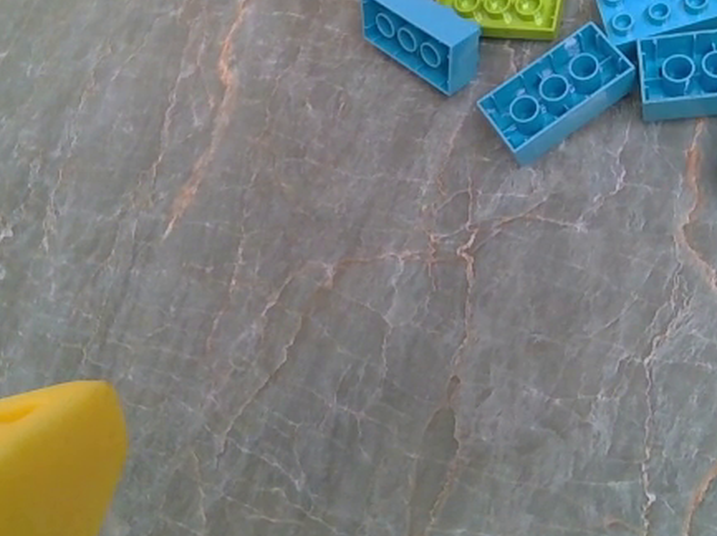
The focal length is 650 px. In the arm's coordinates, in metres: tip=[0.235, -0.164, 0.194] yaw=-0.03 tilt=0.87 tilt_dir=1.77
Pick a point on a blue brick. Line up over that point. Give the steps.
Blue brick: at (582, 78)
Where the gripper would land: (573, 425)
Gap right in the picture ≈ 0.017 m
Gap up in the picture ≈ 0.141 m
Picture right, in the arm's axes = (cos(yaw), sin(yaw)) = (cos(-0.03), sin(-0.03)) = (1.000, -0.030)
Picture up, in the arm's axes = (-sin(yaw), cos(yaw)) = (0.030, 1.000)
Move = gap right * picture right + gap up * picture up = 0.017 * (1.000, -0.030) + 0.141 * (0.030, 1.000) = (0.021, 0.140) m
Goal = tip + move = (0.235, -0.164) + (0.021, 0.140) = (0.256, -0.024) m
Distance to move = sqrt(0.021^2 + 0.140^2) = 0.142 m
Lined up before the move (within 0.02 m)? 0.142 >= 0.02, so no
